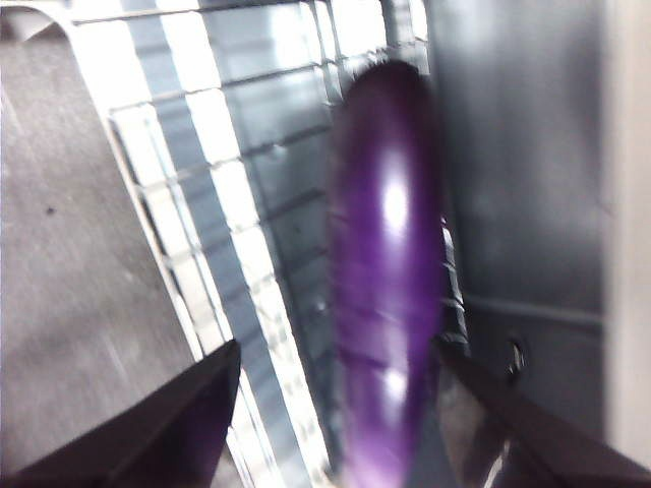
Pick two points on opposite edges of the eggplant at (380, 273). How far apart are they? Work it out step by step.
Actual size ≈ 3.8 cm
Edge pixels: (332, 273), (442, 273)
Size in pixels = 442 − 332 = 110 px
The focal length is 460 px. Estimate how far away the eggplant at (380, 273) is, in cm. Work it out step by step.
Depth = focal length × actual size / size in pixels = 460 × 3.8 / 110 = 15.9 cm
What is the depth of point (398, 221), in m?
0.147
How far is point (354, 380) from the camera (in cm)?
16.6
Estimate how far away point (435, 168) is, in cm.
15.2
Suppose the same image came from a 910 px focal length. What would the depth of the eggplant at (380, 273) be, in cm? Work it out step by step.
Depth = focal length × actual size / size in pixels = 910 × 3.8 / 110 = 31.4 cm
